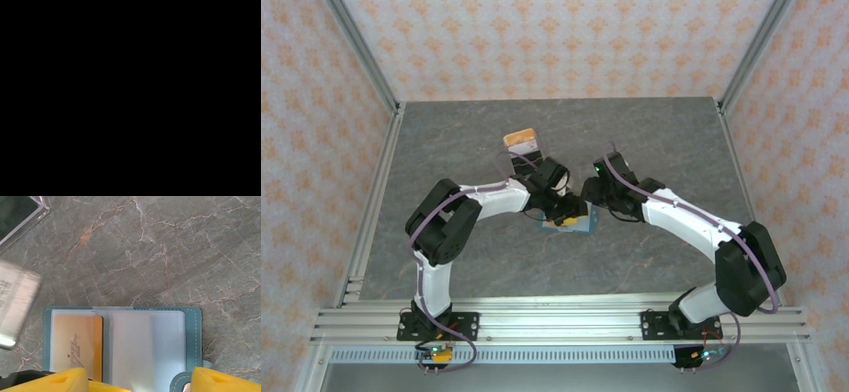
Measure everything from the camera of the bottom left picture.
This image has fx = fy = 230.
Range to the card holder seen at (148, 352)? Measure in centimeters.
19.1
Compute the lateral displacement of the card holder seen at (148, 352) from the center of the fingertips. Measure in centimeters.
right 0.8
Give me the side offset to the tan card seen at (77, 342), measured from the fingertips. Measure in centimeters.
left 5.7
